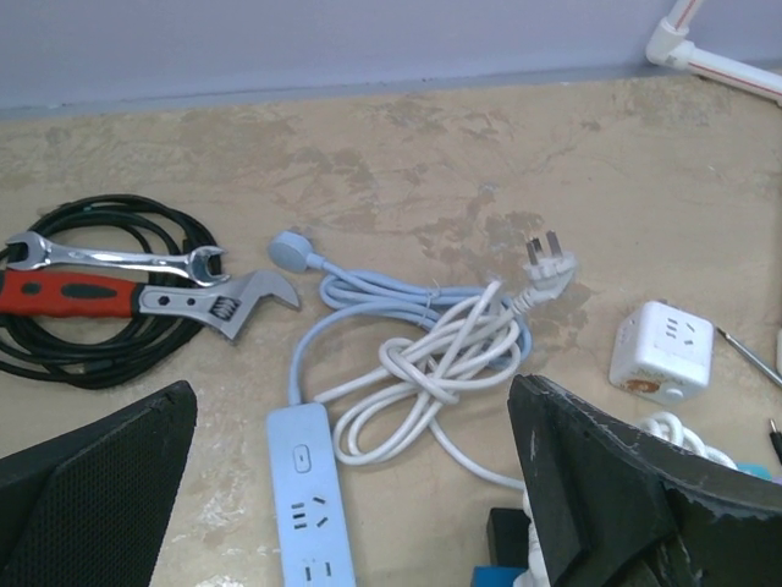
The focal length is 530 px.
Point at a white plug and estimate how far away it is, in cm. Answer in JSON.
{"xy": [664, 341], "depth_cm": 39.4}
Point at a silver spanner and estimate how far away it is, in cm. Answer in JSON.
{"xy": [48, 253], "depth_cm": 41.1}
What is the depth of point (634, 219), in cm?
52.0
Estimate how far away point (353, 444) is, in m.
0.39
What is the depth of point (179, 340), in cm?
40.8
